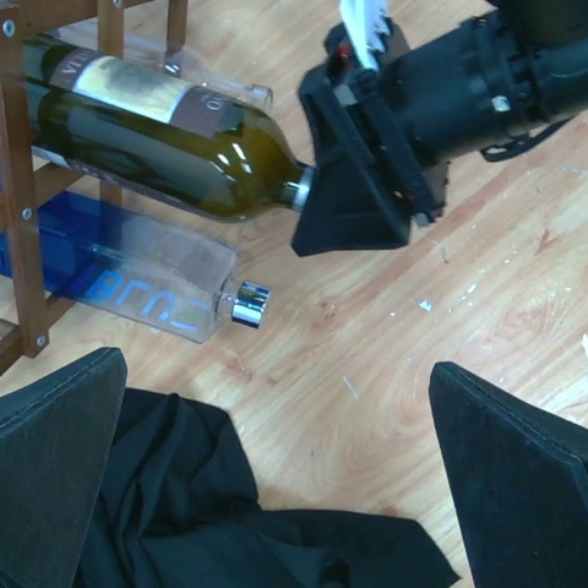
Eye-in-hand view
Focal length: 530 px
Would the centre of the photo get closer to the black cloth at [183, 532] if the black cloth at [183, 532] were nudged slightly rightward? -> Yes
Nudging the bottle at [129, 125] so it sits nearer the image's vertical centre line means moving it which way, right or left? -> Right
